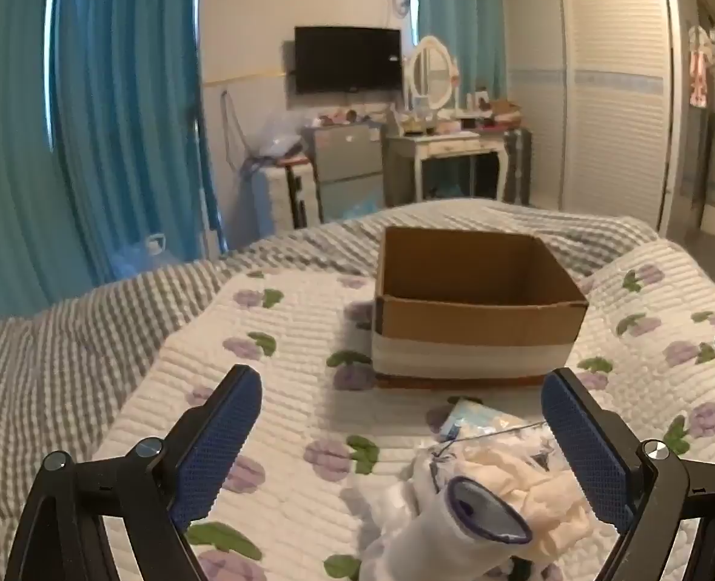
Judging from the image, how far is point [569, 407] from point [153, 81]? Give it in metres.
2.329 metres.
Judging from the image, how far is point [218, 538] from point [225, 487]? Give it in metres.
0.053 metres.
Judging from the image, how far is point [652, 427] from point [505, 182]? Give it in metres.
2.477 metres.
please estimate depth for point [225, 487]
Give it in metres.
0.249 metres.
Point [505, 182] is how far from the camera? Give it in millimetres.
2429 millimetres.
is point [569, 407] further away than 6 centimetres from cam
Yes.
